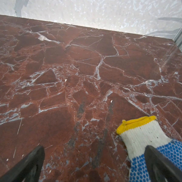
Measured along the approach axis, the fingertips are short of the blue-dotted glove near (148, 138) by 5 centimetres.
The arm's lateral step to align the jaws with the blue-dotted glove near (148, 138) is 8 centimetres to the right.
